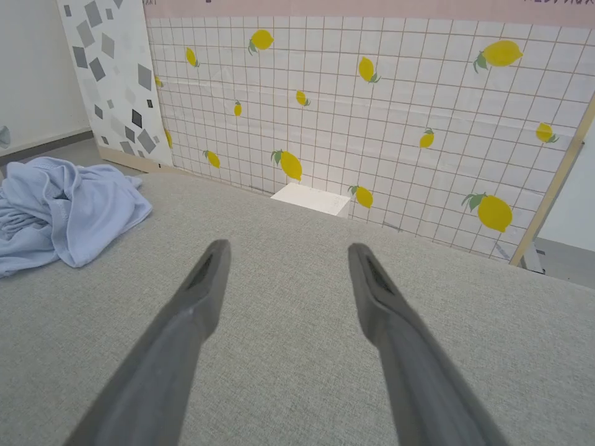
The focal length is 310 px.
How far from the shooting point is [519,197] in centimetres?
76.0

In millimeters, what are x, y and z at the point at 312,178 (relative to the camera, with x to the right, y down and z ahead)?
(49, -145, 1008)

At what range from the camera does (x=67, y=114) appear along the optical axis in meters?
1.672

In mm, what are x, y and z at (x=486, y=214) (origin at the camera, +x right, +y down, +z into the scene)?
(487, -22, 814)

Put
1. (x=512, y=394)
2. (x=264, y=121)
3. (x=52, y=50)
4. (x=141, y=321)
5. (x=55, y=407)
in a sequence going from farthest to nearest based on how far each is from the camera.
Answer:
(x=52, y=50)
(x=264, y=121)
(x=141, y=321)
(x=512, y=394)
(x=55, y=407)

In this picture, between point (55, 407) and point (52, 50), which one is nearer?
point (55, 407)

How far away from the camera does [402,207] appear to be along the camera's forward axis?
913 mm

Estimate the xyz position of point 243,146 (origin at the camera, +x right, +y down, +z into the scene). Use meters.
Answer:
(-0.192, -0.272, 1.076)

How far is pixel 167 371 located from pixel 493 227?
3.049ft

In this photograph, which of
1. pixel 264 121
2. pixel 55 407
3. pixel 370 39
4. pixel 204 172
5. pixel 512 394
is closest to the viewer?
pixel 55 407

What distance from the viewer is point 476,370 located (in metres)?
0.242

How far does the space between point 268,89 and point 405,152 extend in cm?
44.5

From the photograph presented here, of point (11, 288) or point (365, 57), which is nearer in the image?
point (11, 288)

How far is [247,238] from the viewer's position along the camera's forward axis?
375 millimetres

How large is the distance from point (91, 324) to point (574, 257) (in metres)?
1.215

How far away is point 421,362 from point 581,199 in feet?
3.595

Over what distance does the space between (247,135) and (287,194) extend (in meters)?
0.262

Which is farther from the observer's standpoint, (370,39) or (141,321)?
(370,39)

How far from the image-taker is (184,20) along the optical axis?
0.943 metres

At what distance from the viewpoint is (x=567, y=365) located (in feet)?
0.825

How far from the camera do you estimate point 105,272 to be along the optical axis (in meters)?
0.312

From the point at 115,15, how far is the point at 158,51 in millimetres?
225

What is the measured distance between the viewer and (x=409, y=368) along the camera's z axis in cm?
6.7
